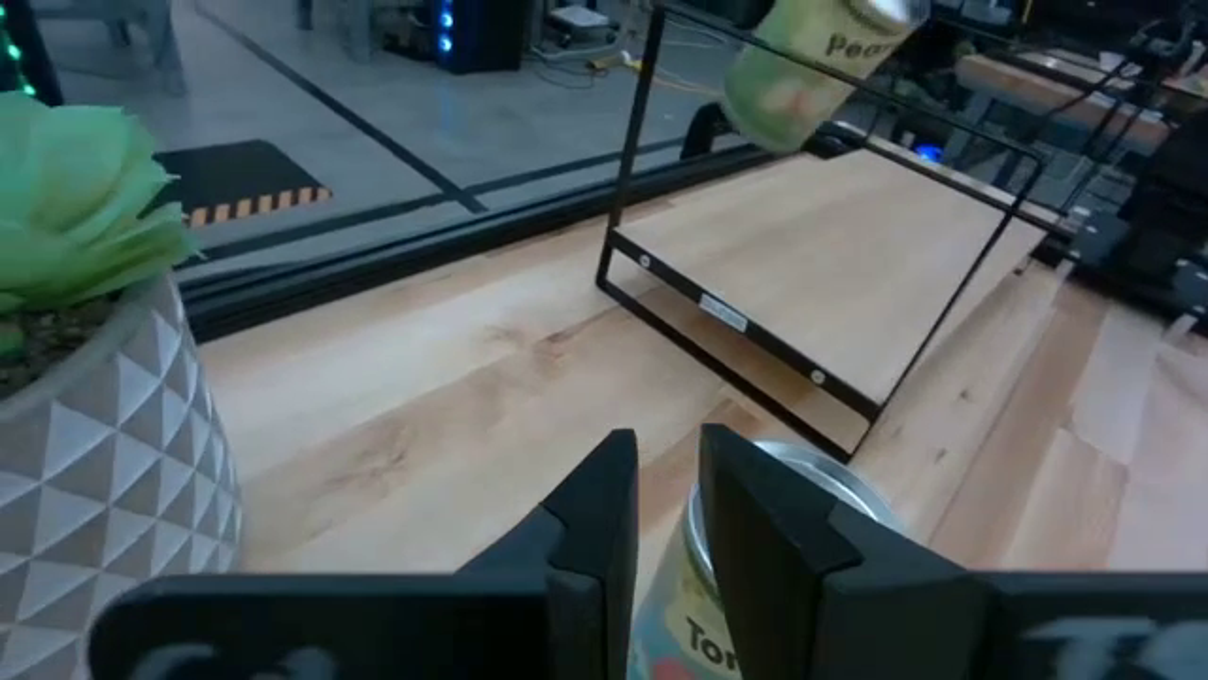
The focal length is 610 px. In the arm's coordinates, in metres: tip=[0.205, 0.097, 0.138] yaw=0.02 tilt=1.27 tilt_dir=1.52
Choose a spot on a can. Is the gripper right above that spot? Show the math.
Can: pixel (704, 614)
Spot straight below the gripper: below the image
Gap right in the image ≈ 0.033 m
Gap up in the image ≈ 0.012 m
Image right, in the arm's axes = (cos(yaw), sin(yaw)) = (cos(0.02), sin(0.02)) = (1.000, 0.020)
Image up, in the arm's axes = (-sin(yaw), cos(yaw)) = (-0.020, 1.000)
Move = gap right × image right + gap up × image up = 0.033 × (1.000, 0.020) + 0.012 × (-0.020, 1.000) = (0.033, 0.013) m
Target = tip + move = (0.205, 0.097) + (0.033, 0.013) = (0.238, 0.110) m
Distance to move = √(0.033² + 0.013²) = 0.035 m
Lined up (within 0.02 m)? 0.035 ≥ 0.02, so no
